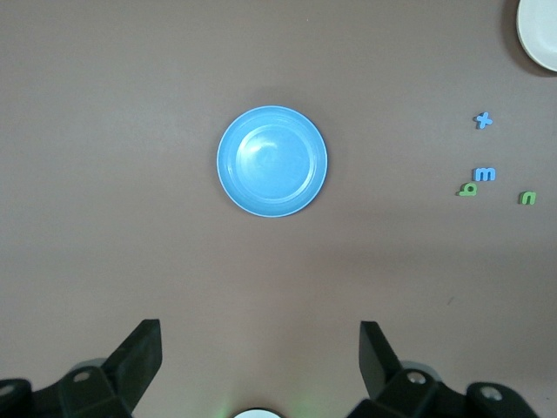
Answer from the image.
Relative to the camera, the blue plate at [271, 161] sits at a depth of 0.629 meters.
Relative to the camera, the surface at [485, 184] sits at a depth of 0.638 meters.
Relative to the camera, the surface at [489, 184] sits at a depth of 0.638 meters.
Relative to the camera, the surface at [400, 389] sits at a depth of 0.099 meters.
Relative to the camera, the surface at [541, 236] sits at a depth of 0.653 meters.
